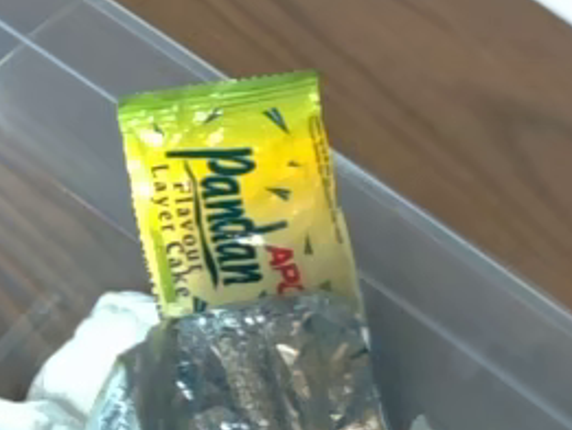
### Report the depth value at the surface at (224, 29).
Approx. 36.2 cm.

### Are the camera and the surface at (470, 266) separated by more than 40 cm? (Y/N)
N.

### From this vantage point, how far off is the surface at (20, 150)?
Approx. 28.0 cm.

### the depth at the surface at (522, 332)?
Approx. 21.5 cm.

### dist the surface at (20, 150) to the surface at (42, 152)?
Approx. 1.0 cm.

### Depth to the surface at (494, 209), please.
Approx. 35.7 cm.

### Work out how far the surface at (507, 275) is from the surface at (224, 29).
Approx. 21.1 cm.

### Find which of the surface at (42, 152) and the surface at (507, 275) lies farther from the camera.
The surface at (42, 152).

